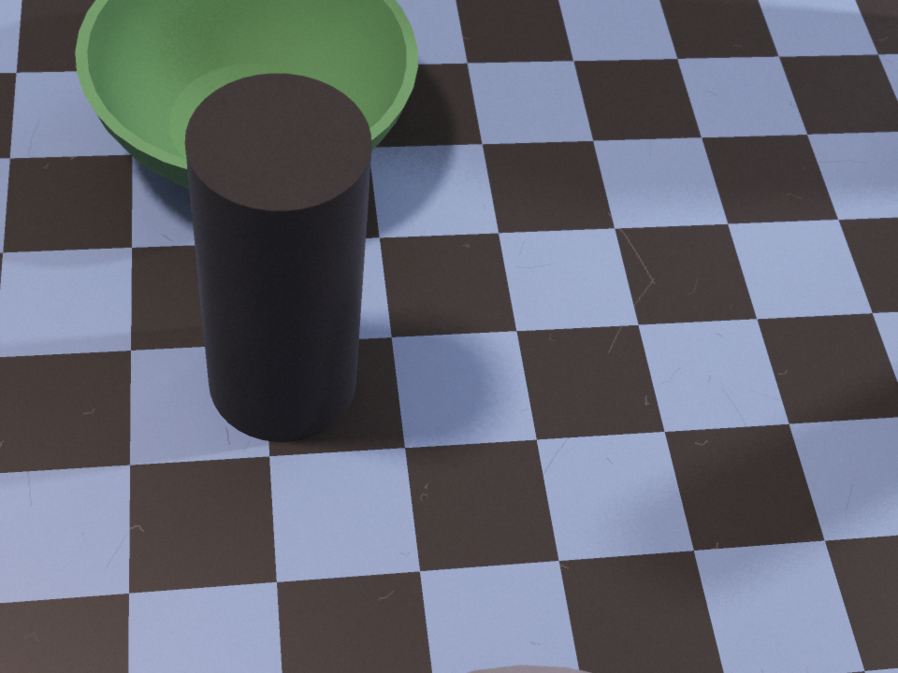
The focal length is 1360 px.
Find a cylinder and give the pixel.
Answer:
(280, 250)

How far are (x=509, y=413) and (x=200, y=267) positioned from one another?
9.1cm

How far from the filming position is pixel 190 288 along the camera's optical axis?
0.350 m

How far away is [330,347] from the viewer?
301 mm

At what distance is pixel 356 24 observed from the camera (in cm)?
38.2

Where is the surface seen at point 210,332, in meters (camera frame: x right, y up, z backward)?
(-0.053, 0.001, -0.303)

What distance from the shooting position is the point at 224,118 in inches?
10.55

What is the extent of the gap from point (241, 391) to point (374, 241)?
0.231 ft

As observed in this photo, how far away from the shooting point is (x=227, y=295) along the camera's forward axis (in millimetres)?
283

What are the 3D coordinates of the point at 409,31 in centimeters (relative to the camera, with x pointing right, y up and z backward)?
(-1.1, 8.2, -36.6)

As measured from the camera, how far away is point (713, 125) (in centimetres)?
40.0

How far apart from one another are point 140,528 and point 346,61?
0.149 m

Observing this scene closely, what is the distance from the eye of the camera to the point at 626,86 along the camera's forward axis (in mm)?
406

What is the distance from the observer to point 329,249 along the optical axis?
0.890 feet

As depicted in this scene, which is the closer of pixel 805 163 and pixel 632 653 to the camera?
pixel 632 653

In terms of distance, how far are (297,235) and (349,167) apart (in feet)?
0.054

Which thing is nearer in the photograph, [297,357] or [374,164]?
[297,357]

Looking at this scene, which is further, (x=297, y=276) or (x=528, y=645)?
(x=528, y=645)
